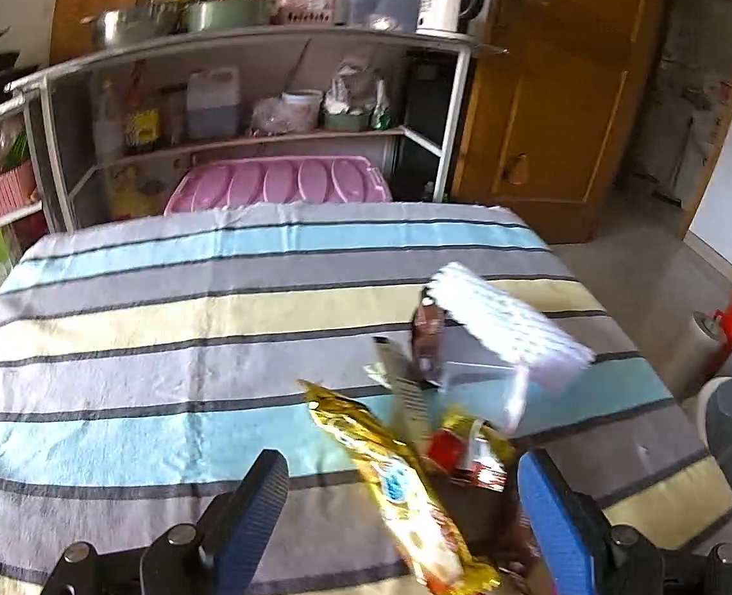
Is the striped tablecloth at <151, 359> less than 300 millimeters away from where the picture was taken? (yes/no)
yes

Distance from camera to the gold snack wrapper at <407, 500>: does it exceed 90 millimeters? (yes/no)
yes

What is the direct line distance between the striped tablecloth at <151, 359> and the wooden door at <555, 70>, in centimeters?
Straight line: 134.7 centimeters.

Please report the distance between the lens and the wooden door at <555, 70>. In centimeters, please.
I'd estimate 103.0 centimeters.

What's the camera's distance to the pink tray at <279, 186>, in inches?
I'd estimate 36.7 inches.

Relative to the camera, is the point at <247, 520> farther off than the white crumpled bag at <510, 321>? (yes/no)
no

